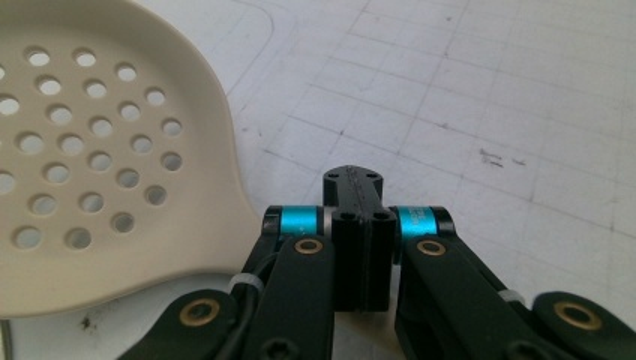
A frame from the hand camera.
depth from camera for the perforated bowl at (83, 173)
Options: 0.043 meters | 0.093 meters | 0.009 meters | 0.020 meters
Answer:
0.093 meters
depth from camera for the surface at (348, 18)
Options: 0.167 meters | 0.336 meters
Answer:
0.167 meters
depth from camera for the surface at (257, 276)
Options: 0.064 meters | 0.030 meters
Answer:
0.064 meters
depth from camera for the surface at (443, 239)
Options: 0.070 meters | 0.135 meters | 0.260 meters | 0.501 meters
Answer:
0.070 meters
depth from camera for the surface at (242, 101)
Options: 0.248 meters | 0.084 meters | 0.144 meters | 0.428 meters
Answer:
0.144 meters
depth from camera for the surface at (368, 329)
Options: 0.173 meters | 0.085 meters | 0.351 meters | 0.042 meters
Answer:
0.085 meters
